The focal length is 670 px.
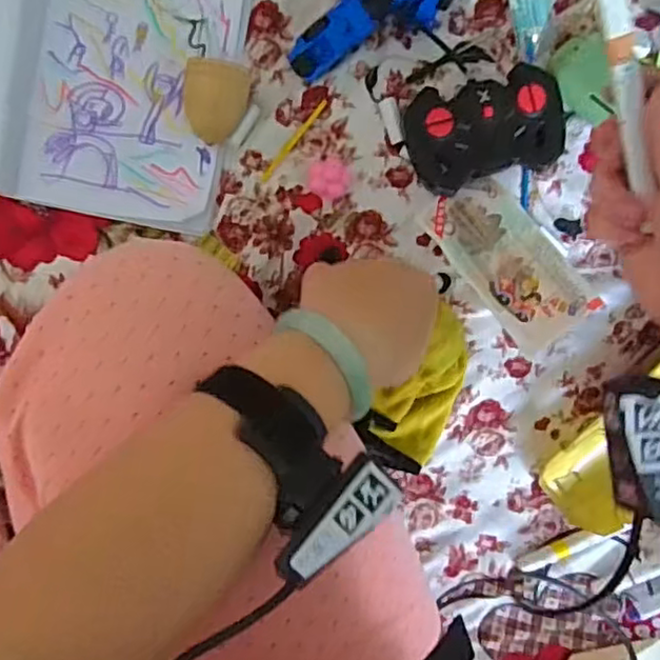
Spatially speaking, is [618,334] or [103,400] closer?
[103,400]

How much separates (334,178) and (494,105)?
118 mm

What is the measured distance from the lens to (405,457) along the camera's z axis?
0.496m

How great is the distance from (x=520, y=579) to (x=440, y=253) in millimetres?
258

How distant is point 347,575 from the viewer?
0.378 metres

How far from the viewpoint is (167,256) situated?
1.229 feet

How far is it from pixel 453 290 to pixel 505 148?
10.4 centimetres

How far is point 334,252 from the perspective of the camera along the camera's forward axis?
0.487 meters

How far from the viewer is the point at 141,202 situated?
479 millimetres

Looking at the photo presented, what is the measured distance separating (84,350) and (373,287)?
0.155m

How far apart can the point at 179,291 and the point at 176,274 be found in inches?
0.40

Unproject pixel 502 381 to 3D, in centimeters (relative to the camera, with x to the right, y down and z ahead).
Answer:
(12.8, 3.9, 50.1)

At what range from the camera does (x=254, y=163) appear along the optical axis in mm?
486

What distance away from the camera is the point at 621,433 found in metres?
0.319

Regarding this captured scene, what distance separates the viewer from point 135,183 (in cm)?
48.6

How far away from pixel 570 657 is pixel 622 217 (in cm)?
36.0

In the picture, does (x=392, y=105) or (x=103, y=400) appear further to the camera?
(x=392, y=105)

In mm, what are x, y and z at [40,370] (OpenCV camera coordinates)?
(-155, 22, 359)

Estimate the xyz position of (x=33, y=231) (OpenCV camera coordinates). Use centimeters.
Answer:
(-21.3, -7.0, 48.2)

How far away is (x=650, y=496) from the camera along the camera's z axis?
31.9 centimetres
